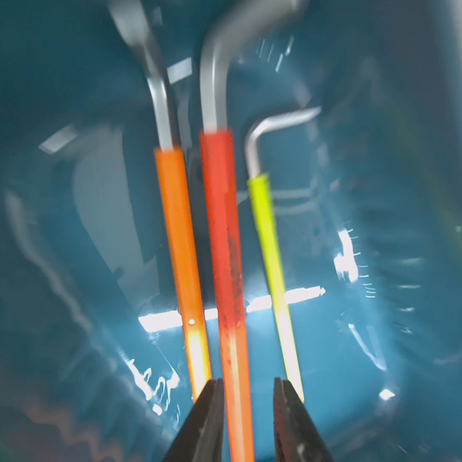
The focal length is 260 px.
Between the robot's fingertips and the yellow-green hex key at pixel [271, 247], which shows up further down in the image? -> The robot's fingertips
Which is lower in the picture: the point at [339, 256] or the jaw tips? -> The jaw tips
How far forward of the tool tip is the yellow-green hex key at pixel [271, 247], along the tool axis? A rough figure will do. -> Roughly 5 cm
